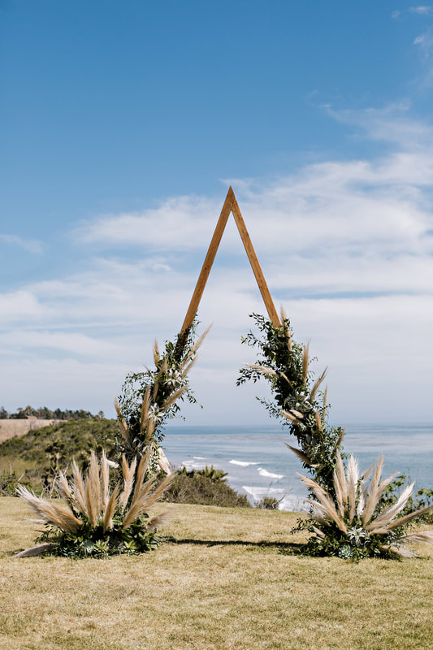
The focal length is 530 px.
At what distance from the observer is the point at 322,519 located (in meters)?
6.02

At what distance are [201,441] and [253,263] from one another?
6819 cm

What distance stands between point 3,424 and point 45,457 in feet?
24.5

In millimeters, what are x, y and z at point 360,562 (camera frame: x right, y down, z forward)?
(1529, 2526, 5582)

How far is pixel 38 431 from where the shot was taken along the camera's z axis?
26.5 m

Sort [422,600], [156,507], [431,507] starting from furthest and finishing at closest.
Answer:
[156,507] → [431,507] → [422,600]

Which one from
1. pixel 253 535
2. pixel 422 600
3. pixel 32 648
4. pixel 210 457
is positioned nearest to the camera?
pixel 32 648

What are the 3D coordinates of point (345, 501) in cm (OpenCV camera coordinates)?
(148, 202, 600)

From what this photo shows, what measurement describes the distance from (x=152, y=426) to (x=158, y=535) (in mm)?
1500

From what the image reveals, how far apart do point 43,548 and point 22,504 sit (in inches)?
192

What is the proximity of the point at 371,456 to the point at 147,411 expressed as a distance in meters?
39.3

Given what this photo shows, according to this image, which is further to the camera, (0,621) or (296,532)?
(296,532)

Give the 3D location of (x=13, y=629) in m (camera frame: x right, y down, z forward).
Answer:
(-1.42, 2.13, 3.68)

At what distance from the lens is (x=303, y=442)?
6.33 metres

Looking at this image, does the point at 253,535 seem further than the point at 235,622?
Yes

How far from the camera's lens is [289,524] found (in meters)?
8.44

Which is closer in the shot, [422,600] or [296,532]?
[422,600]

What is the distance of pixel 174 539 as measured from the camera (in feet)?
22.9

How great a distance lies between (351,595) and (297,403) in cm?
226

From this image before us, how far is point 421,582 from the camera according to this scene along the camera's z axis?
485cm

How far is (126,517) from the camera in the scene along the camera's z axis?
5961 mm

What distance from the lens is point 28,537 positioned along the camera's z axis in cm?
709

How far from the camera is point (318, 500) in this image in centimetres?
619
